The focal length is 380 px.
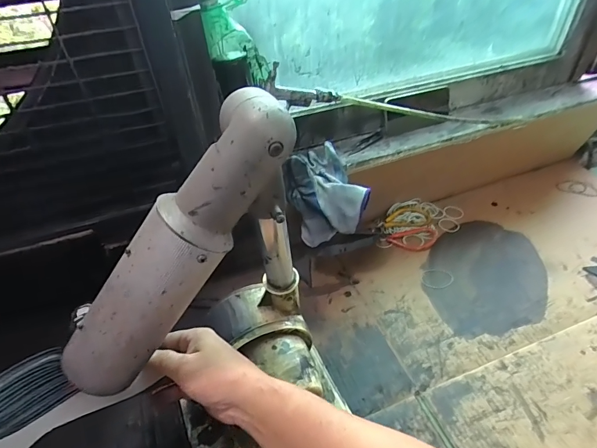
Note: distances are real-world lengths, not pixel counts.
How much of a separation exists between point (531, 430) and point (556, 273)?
0.322 metres

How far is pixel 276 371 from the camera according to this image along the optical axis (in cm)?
40.1

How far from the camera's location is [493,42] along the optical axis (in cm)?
84.2

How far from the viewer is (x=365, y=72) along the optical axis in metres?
0.767

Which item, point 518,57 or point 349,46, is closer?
point 349,46

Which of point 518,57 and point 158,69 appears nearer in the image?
point 158,69

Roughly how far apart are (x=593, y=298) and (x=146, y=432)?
75.3 cm

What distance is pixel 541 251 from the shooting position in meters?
0.758

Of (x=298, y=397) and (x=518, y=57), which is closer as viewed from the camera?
(x=298, y=397)

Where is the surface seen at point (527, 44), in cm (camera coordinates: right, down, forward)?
(54.0, -42.4, 89.8)

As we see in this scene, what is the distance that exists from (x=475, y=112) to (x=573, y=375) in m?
0.584

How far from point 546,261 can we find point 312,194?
0.497 metres

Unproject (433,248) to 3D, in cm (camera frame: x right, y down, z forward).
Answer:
(27.6, 5.1, 77.7)

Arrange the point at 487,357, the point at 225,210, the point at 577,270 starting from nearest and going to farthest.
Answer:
1. the point at 225,210
2. the point at 487,357
3. the point at 577,270

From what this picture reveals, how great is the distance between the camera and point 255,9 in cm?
64.0

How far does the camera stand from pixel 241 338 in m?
0.419

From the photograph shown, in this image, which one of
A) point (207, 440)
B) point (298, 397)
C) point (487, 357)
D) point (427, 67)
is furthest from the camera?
point (427, 67)

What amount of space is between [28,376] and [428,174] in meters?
0.925

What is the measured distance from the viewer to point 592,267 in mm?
711

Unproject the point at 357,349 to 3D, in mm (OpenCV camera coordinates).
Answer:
(96, 205, 618)

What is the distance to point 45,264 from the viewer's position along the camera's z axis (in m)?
0.568

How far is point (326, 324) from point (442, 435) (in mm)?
234

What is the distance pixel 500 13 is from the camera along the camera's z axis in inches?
31.43
